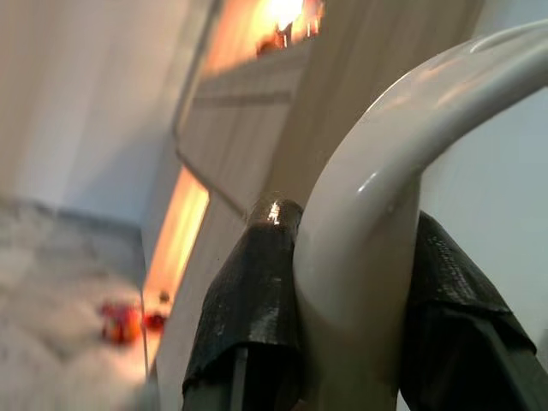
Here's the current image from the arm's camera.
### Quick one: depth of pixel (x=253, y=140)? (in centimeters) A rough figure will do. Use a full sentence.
The depth of pixel (x=253, y=140) is 98 centimeters.

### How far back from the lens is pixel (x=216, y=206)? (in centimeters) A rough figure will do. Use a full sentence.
The depth of pixel (x=216, y=206) is 112 centimeters.

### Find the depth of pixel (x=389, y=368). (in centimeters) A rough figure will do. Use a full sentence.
Measured from the camera, pixel (x=389, y=368) is 6 centimeters away.

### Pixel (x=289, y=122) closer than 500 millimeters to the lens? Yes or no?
No

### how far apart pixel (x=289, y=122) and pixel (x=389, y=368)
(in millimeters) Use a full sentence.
From pixel (x=289, y=122) to pixel (x=389, y=368) it is 801 millimeters.

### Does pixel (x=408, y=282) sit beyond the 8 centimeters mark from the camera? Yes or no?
No

